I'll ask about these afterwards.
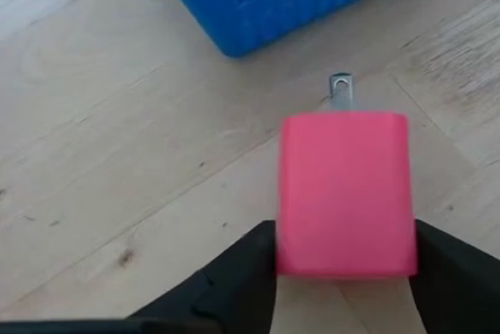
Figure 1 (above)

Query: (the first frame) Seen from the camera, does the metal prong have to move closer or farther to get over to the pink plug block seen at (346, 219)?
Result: closer
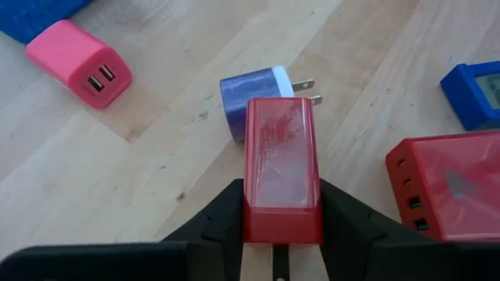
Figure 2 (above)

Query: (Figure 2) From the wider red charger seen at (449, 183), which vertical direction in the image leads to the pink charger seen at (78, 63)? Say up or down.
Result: up
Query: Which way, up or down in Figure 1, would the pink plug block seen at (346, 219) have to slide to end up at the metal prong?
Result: up
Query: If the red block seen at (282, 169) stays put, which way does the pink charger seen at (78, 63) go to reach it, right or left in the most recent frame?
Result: right
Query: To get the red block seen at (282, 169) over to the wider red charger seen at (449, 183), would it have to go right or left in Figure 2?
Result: right
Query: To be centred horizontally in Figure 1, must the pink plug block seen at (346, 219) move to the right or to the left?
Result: left
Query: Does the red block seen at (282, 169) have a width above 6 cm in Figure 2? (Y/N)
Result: N
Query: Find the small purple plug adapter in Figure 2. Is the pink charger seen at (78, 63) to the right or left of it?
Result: left
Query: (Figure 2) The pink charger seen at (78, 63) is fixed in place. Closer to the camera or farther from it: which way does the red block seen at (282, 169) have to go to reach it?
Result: farther
